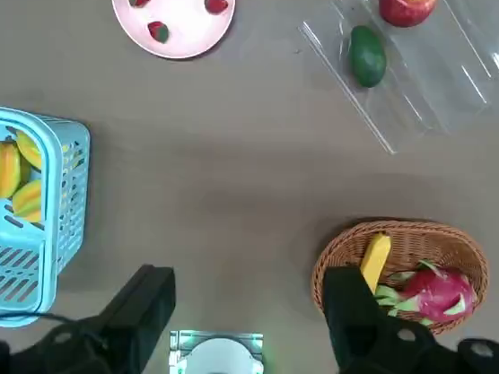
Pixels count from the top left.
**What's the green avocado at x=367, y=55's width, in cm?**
around 5.9 cm

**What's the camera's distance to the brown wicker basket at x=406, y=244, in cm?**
around 69.7 cm

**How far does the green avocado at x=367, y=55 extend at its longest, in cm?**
around 9.9 cm

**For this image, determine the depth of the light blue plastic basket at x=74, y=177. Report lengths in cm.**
around 57.6 cm

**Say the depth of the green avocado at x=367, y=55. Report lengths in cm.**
around 53.7 cm

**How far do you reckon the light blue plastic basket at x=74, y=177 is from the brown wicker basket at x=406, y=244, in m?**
around 0.627 m

